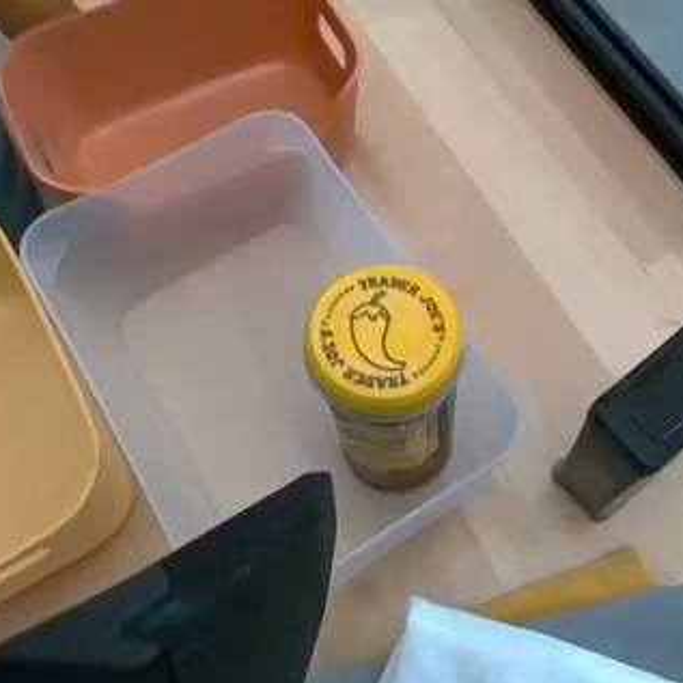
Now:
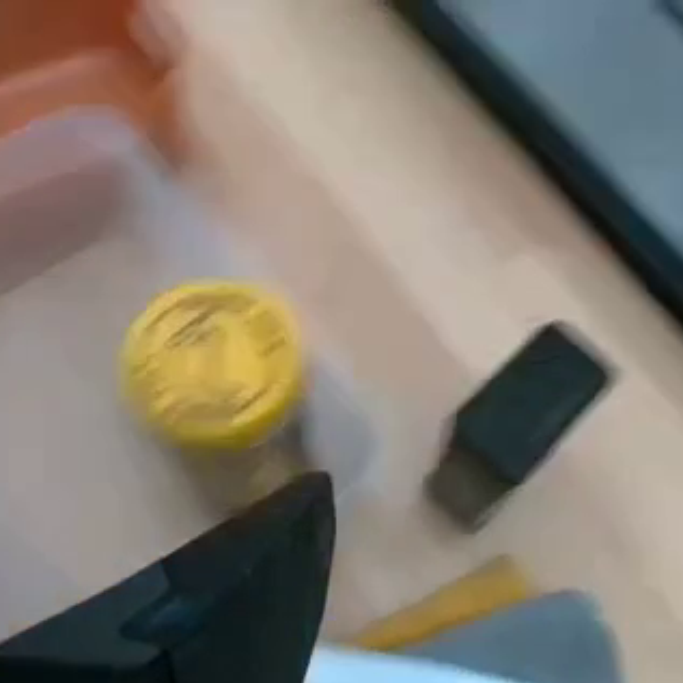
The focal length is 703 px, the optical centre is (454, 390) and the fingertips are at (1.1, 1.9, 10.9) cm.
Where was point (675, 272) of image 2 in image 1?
out of view
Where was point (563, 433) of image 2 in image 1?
out of view
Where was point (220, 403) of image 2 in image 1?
[387, 375]
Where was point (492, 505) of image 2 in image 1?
[622, 495]
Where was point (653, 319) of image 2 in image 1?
out of view
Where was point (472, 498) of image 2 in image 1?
[603, 487]
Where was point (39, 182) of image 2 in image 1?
[234, 173]
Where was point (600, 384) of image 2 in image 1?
out of view
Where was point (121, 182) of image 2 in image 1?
[301, 174]
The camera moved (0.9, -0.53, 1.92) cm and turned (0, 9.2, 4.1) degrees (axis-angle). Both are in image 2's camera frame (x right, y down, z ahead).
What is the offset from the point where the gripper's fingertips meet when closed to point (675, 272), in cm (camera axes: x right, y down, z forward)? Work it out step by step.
Match in image 1: out of view, so can't triangulate
Depth ≈ 34.6 cm
Right of the camera = (x - centre x) * depth / focal length = (675 - 454) * 34.6 / 703 = 10.9 cm
Down from the camera = (y - centre y) * depth / focal length = (272 - 390) * 34.6 / 703 = -5.8 cm
From the fingertips = (right, down, depth) - fingertips = (10.9, -5.8, 34.6) - (1.1, 1.9, 10.9) = (9.8, -7.7, 23.7) cm
Between the fingers? no
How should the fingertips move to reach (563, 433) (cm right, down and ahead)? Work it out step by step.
Match in image 1: out of view, so can't triangulate
Depth ≈ 23.1 cm
Right of the camera = (x - centre x) * depth / focal length = (563 - 454) * 23.1 / 703 = 3.6 cm
Down from the camera = (y - centre y) * depth / focal length = (433 - 390) * 23.1 / 703 = 1.4 cm
From the fingertips = (right, down, depth) - fingertips = (3.6, 1.4, 23.1) - (1.1, 1.9, 10.9) = (2.5, -0.5, 12.2) cm
Between the fingers? no
